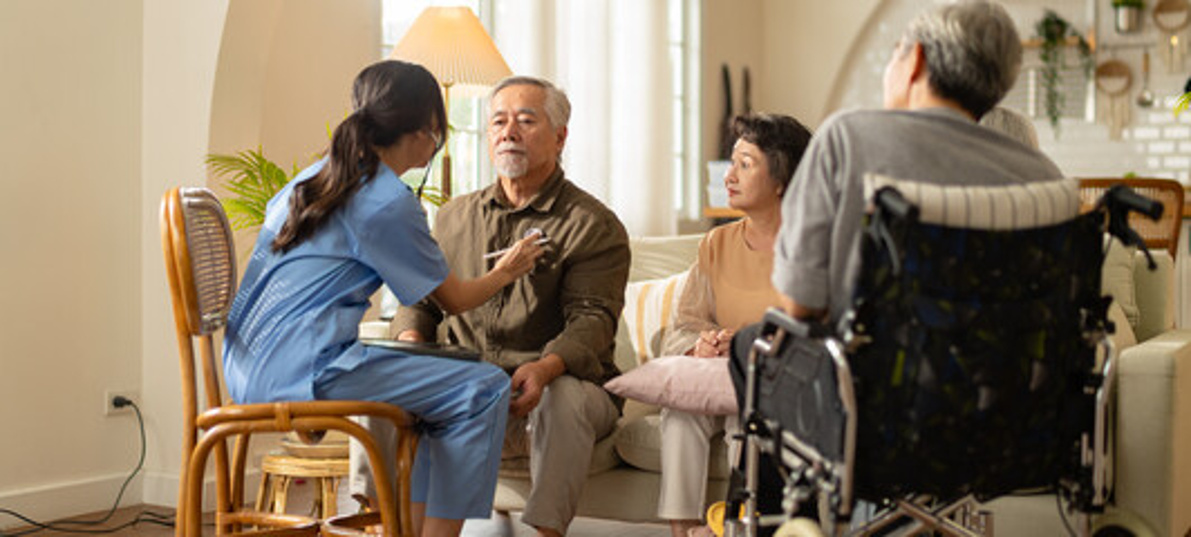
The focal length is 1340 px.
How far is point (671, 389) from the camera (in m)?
2.93
